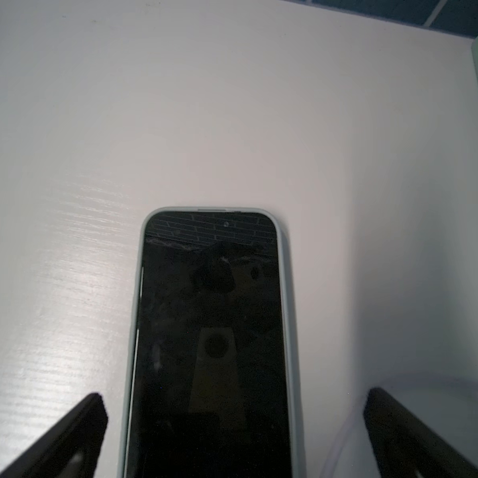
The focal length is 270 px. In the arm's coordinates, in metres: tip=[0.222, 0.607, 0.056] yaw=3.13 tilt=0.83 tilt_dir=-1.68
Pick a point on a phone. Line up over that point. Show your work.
Phone: at (210, 417)
Where the gripper would land: (219, 387)
Gap right in the image: about -0.004 m
Gap up in the image: about -0.011 m
Image right, in the arm's axes = (cos(yaw), sin(yaw)) = (cos(3.13), sin(3.13)) = (-1.000, 0.012)
Image up, in the arm's axes = (-sin(yaw), cos(yaw)) = (-0.012, -1.000)
Move = gap right * image right + gap up * image up = -0.004 * (-1.000, 0.012) + (-0.011) * (-0.012, -1.000) = (0.004, 0.011) m
New position = tip + move = (0.222, 0.607) + (0.004, 0.011) = (0.226, 0.618) m
Length of the move = sqrt(0.004^2 + 0.011^2) = 0.012 m
Lined up already (within 0.02 m)? 0.012 < 0.02, so yes
